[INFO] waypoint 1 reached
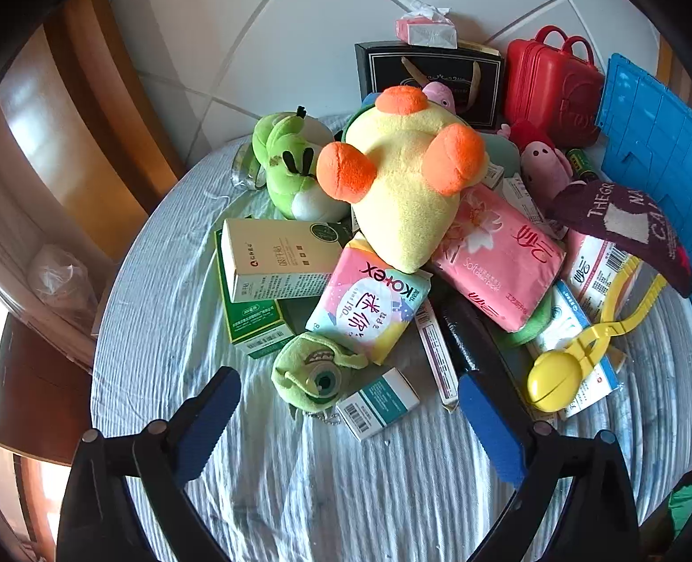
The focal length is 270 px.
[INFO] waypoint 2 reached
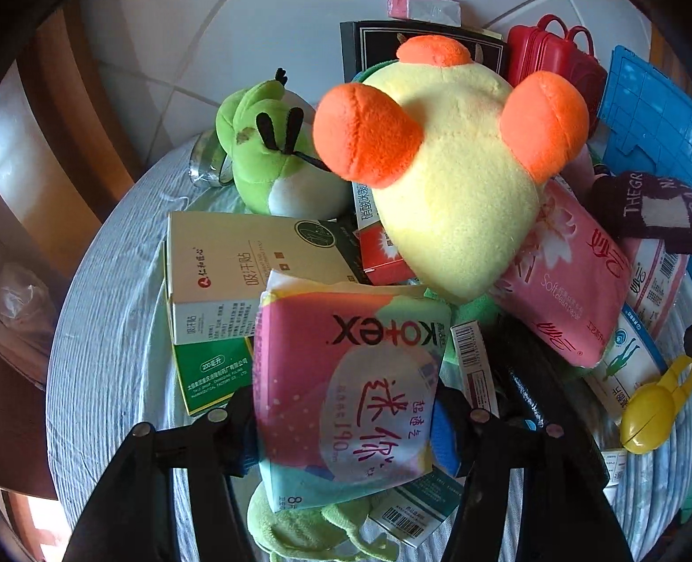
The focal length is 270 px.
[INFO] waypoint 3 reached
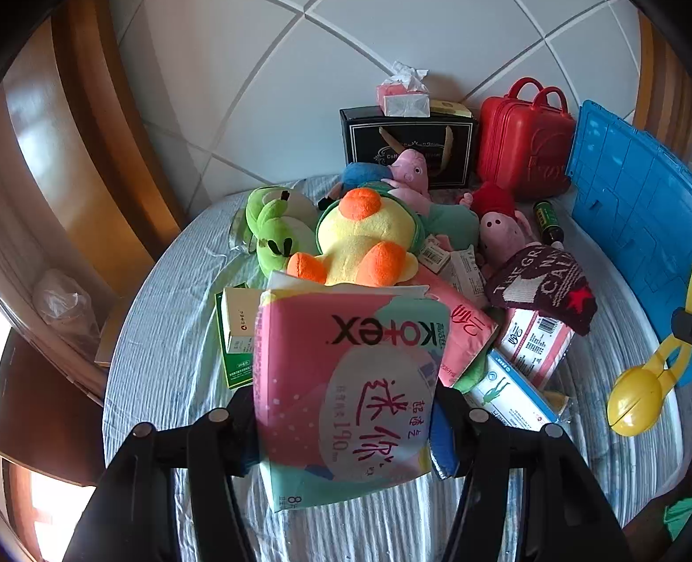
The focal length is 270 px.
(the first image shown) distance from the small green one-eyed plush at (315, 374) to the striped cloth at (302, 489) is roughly 115 mm
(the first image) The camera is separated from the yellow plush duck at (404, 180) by 159 mm.
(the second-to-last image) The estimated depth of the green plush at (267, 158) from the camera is 170 mm.
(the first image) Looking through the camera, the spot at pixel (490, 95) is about 395 mm away.
